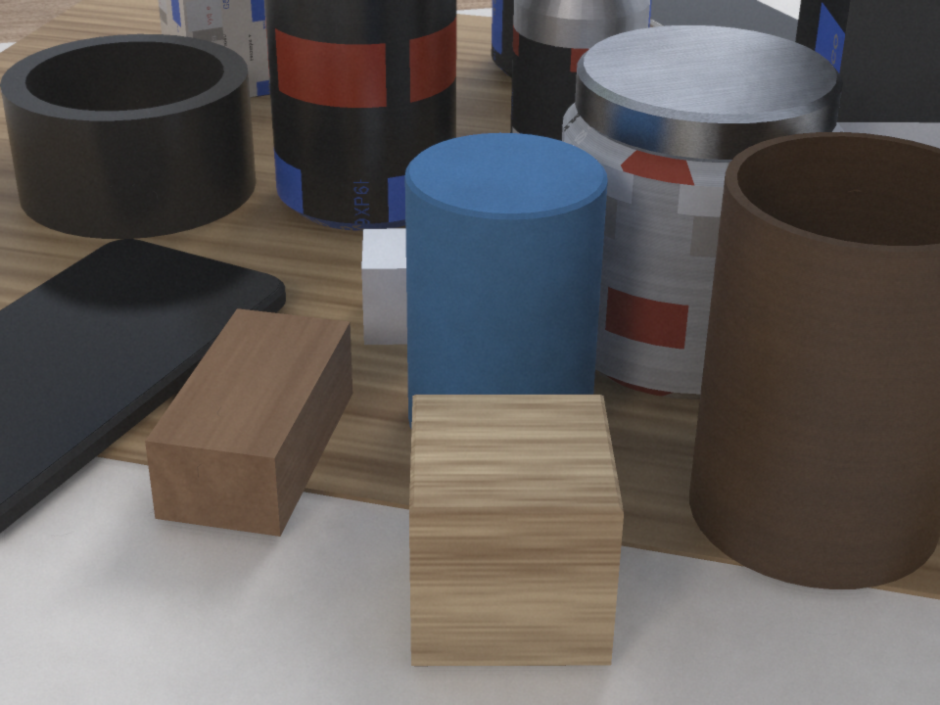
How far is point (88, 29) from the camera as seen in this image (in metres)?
0.751

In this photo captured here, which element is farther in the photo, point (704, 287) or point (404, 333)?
point (404, 333)

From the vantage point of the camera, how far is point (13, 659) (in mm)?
357

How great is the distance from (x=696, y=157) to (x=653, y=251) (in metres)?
0.032

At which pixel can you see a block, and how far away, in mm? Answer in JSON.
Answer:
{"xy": [251, 422], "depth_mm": 397}

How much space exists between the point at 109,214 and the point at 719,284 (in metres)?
0.267

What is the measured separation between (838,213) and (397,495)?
147mm

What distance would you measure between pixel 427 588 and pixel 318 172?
0.238m

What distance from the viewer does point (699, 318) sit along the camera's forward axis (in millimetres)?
435

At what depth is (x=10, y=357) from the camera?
1.505 ft

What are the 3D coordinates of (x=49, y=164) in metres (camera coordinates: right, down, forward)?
(-0.157, -0.070, 0.538)

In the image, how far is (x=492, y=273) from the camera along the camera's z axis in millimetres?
388

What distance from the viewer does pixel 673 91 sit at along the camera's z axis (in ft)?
1.381

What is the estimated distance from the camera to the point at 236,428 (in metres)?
0.394

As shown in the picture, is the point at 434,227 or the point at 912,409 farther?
the point at 434,227

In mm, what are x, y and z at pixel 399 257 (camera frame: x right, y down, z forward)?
(-23, -32, 476)

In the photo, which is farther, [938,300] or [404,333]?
[404,333]

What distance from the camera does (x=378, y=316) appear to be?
478mm
